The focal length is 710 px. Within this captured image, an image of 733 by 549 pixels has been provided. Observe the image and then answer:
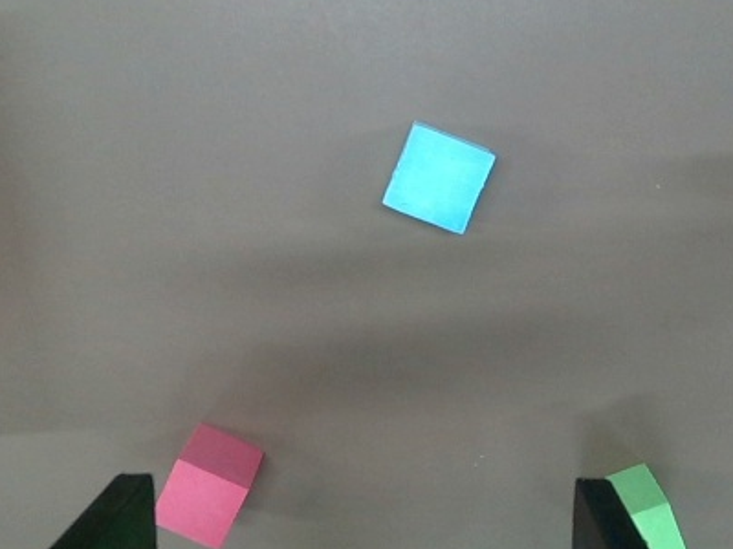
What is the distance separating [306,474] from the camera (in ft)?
2.019

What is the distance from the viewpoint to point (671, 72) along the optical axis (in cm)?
51.1

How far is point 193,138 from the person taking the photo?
1.783ft

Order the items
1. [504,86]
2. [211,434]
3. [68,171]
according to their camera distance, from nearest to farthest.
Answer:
1. [504,86]
2. [68,171]
3. [211,434]

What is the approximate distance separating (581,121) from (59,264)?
1.387 feet

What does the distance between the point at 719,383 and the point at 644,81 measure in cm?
25.8

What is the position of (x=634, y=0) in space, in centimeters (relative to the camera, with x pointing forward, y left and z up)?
(49.9, -19.8, 20.2)

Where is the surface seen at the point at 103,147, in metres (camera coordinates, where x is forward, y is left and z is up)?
(0.549, 0.200, 0.098)

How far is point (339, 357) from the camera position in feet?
1.923

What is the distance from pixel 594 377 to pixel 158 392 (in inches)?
14.11

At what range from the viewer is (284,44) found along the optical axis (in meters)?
0.521

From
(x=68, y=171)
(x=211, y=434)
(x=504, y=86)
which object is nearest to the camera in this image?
(x=504, y=86)

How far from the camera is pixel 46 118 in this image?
0.545 m

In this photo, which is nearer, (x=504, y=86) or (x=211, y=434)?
(x=504, y=86)

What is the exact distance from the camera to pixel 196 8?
1.699 ft

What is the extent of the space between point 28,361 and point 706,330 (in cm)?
55.3

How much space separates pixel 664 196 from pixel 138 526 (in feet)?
1.607

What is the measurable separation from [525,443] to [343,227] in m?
0.237

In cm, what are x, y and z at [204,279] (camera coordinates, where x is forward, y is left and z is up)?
(57.4, 12.8, -0.3)

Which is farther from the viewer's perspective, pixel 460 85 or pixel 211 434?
pixel 211 434

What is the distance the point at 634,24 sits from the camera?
504 mm

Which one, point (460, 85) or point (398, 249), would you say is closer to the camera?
point (460, 85)

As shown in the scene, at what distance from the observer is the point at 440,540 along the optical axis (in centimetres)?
62.6
